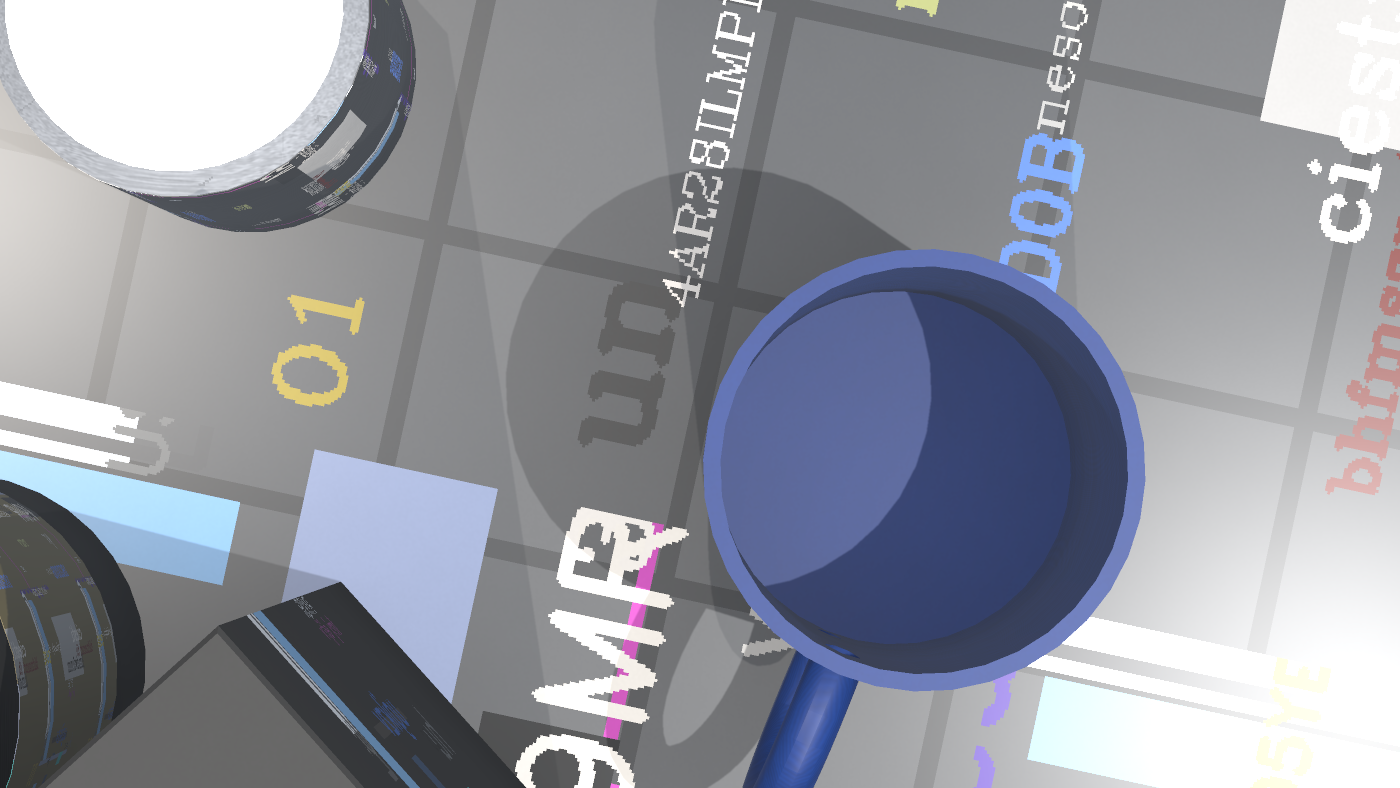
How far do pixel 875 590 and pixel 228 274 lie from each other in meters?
0.144

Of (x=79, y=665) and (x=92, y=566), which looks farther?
(x=92, y=566)

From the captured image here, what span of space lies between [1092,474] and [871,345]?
65 millimetres

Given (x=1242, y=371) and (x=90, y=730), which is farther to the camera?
(x=1242, y=371)

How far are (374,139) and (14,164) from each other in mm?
88

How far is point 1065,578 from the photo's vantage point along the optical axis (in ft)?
2.452

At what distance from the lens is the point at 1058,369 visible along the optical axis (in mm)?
772

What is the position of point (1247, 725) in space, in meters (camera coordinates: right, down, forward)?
(0.110, 0.066, 0.811)

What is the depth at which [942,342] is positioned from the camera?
80.8cm

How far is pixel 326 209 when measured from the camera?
800 millimetres

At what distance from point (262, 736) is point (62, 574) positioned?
147 millimetres

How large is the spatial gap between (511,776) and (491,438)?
2.67 inches

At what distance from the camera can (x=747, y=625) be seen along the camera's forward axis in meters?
0.811

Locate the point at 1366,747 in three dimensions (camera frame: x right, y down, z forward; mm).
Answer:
(133, 71, 811)

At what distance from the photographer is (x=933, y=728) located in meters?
0.811

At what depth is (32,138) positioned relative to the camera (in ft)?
2.667

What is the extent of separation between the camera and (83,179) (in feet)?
2.667

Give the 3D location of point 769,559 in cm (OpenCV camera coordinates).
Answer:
(1.4, 3.3, 80.8)

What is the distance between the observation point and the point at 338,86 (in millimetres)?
693

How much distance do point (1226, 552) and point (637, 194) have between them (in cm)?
13.8

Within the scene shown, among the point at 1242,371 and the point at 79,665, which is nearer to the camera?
the point at 79,665
